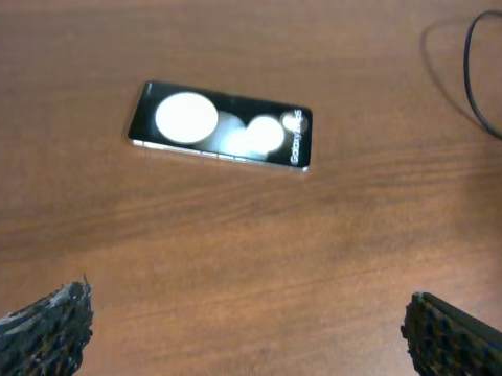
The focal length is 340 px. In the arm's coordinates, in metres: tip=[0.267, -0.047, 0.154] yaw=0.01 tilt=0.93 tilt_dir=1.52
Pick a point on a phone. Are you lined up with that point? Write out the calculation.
Phone: at (199, 121)
Going straight down, the gripper lands at: (234, 340)
Offset right in the image ≈ -0.039 m
Offset up in the image ≈ 0.185 m
Image right, in the arm's axes = (cos(yaw), sin(yaw)) = (cos(0.01), sin(0.01)) = (1.000, 0.010)
Image up, in the arm's axes = (-sin(yaw), cos(yaw)) = (-0.010, 1.000)
Move = offset right × image right + offset up × image up = -0.039 × (1.000, 0.010) + 0.185 × (-0.010, 1.000) = (-0.041, 0.185) m
Goal = tip + move = (0.267, -0.047) + (-0.041, 0.185) = (0.226, 0.138) m
Distance to move = √((-0.041)² + 0.185²) = 0.189 m
Lined up (within 0.02 m)? 0.189 ≥ 0.02, so no
